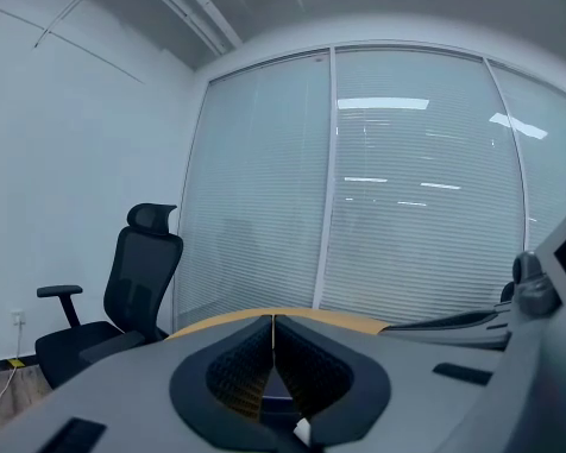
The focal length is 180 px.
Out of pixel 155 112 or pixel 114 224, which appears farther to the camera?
pixel 155 112

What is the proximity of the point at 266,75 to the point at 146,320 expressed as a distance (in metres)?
1.665

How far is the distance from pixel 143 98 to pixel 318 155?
54.35 inches

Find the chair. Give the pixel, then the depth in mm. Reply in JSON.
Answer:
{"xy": [137, 287], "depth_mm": 689}

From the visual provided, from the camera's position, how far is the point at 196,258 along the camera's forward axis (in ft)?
3.759

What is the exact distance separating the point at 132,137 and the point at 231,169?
0.796m

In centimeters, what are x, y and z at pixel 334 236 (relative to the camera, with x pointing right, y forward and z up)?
(24.7, 83.9, -4.5)

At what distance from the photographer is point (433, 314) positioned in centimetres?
63.9

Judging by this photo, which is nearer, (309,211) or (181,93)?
(309,211)

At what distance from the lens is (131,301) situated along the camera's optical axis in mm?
670

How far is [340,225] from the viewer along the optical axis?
0.833 meters

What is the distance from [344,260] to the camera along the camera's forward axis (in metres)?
0.813

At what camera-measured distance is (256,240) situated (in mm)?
986

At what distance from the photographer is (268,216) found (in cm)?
97.1

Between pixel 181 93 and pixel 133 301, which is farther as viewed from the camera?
pixel 181 93

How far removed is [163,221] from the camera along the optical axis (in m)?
0.754

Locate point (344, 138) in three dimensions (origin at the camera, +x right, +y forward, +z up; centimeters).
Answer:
(31.8, 85.6, 45.5)

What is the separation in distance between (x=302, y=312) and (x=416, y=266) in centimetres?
55.2
